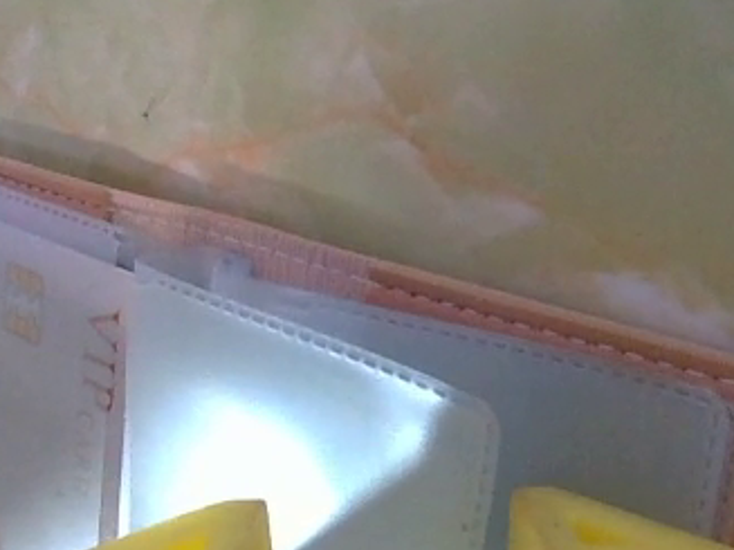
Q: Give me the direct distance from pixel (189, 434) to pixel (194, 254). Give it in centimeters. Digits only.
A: 2.4
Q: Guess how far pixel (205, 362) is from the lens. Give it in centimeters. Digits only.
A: 11.8
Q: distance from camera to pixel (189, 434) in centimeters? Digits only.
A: 12.1
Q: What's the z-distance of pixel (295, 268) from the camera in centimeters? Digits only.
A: 11.2
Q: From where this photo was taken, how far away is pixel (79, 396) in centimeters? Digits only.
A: 13.4
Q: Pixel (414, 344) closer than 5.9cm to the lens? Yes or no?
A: no
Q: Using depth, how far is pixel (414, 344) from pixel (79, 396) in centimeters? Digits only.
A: 5.9
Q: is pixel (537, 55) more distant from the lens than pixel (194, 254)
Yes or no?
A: no
